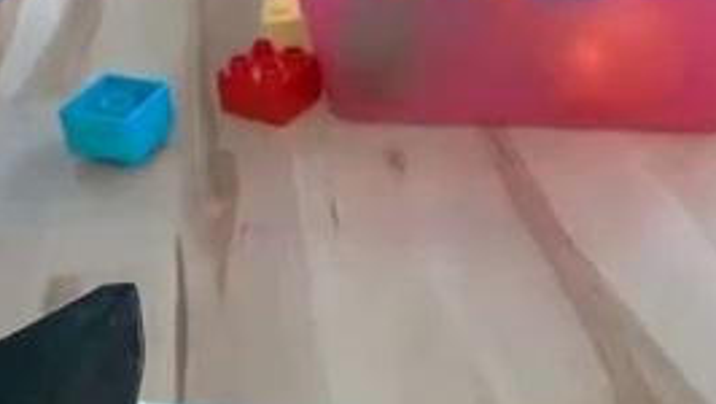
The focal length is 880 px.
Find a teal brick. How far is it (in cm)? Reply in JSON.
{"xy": [117, 119], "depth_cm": 34.1}
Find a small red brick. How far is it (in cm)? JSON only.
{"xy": [270, 84], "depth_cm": 36.1}
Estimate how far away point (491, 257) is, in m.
0.294
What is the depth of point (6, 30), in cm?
46.1
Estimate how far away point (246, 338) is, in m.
0.270
